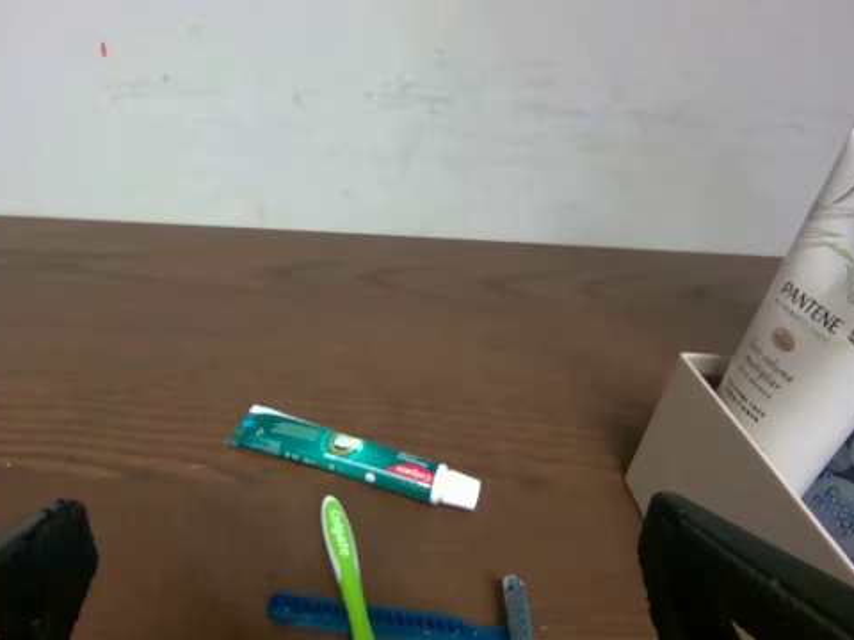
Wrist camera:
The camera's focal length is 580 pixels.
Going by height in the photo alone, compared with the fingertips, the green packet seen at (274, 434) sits higher.
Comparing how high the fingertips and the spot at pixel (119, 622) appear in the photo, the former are higher.
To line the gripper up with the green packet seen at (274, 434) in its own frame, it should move 1.8 inches left and 5.2 inches down.
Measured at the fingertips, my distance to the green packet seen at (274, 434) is 9.6 inches.
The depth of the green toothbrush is 11.0 inches.
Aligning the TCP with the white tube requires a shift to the right.
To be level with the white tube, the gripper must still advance 5.0 inches.
